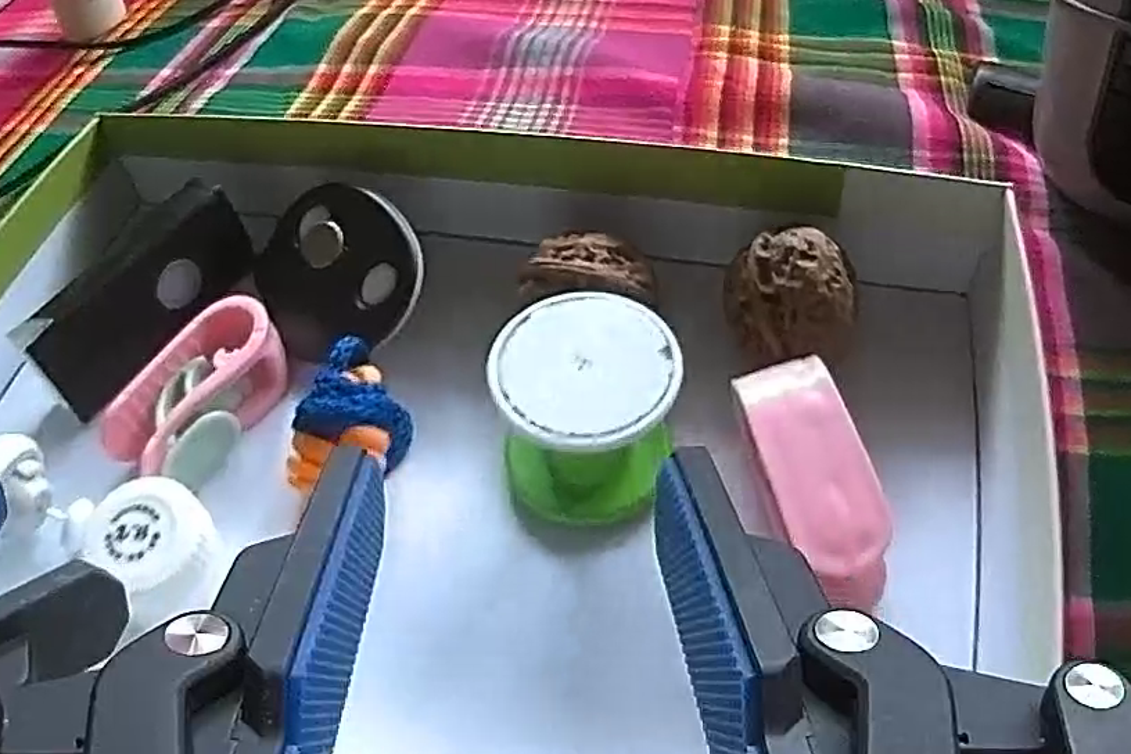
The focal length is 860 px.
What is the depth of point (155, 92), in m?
0.29
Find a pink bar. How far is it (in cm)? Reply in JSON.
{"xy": [810, 484], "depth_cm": 13.2}
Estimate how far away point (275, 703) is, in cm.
7.1
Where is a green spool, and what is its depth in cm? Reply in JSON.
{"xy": [584, 415], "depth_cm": 14.0}
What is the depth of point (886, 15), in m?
0.28
